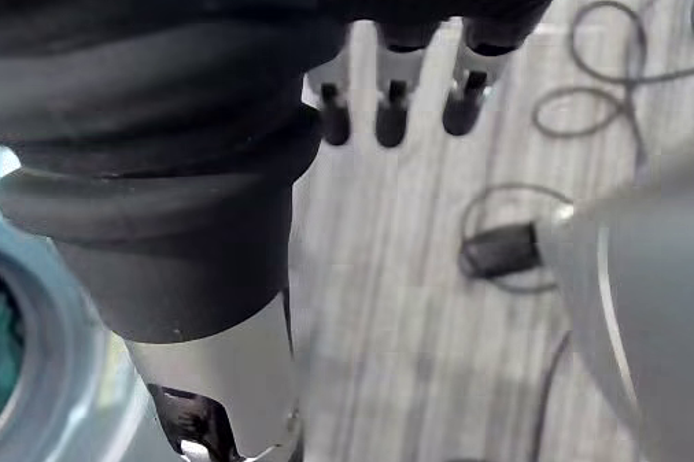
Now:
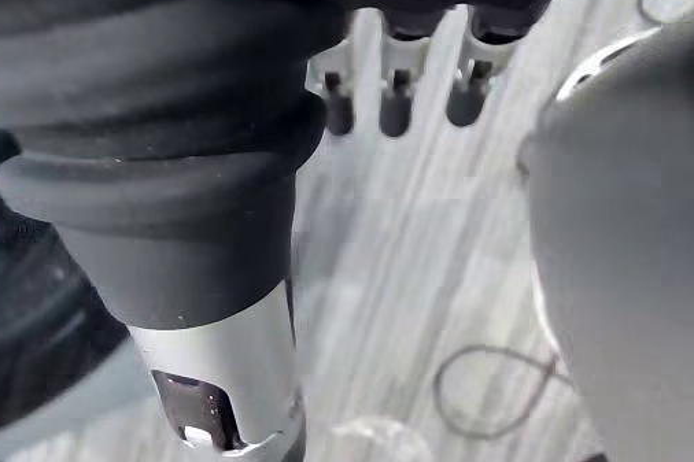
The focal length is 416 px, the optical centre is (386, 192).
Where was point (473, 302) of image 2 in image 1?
[445, 415]
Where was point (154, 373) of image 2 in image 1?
on the gripper
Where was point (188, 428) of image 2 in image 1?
on the gripper
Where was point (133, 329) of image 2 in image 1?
on the gripper
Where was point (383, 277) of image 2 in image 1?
[354, 398]
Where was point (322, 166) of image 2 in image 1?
hidden
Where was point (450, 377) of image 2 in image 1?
out of view
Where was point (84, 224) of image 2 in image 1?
on the gripper
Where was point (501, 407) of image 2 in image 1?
out of view
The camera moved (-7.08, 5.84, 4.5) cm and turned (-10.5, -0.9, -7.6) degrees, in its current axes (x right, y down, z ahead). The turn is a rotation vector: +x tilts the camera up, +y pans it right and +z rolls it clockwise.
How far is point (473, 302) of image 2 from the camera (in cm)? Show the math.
Same point in image 1: (445, 415)
Lens distortion: small
Without the rotation = (445, 415) rotated by (10.5, 0.9, 7.6) degrees = (424, 331)
Disparity in x = 424 - 473 = -49 px
Pixels from centre = 424 - 386 = 38 px
Depth = (focal length * move right - pixels from centre * move ahead) / disparity = (416 * (-7.08) - 38 * 4.5) / (-49) = (-2945.28 - 171) / (-49) = -3116.28 / (-49) = 63.6 cm
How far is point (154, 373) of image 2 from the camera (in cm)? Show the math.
Same point in image 1: it moves with the camera, so can't triangulate
Depth ≈ 6.2 cm
